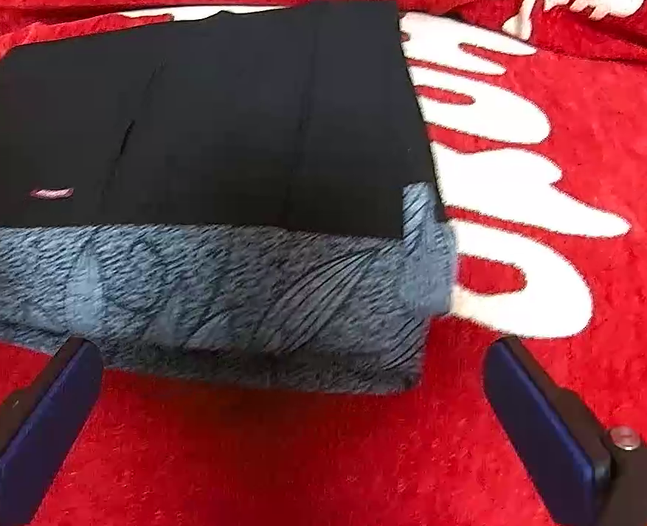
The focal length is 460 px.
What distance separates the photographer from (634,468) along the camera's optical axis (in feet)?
0.204

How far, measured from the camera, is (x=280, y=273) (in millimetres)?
153

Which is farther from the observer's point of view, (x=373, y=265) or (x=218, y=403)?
(x=218, y=403)

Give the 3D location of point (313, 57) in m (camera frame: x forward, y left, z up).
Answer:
(0.206, 0.004, 0.099)

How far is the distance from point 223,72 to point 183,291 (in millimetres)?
114

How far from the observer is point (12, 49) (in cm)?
24.6

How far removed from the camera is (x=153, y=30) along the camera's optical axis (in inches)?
8.86

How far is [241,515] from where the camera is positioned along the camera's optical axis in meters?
0.166

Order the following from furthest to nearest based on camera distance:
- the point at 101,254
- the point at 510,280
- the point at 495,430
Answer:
1. the point at 510,280
2. the point at 495,430
3. the point at 101,254

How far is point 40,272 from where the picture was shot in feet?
0.493

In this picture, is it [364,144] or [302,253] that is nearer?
[302,253]

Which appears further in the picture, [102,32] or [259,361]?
[102,32]

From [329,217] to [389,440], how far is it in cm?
9.7

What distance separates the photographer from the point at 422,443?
0.597 feet

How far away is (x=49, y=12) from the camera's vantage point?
1.036 ft

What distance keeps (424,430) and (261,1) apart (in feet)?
1.103

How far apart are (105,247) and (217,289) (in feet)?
0.151

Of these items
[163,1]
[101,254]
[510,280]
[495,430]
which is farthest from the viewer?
[163,1]

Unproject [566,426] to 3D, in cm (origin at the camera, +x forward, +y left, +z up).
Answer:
(7.7, -4.8, -3.3)

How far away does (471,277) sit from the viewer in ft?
0.720

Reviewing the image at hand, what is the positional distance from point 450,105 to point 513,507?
244mm

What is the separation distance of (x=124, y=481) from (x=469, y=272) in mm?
189

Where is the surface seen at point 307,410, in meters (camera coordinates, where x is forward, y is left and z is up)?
(0.189, 0.006, -0.063)
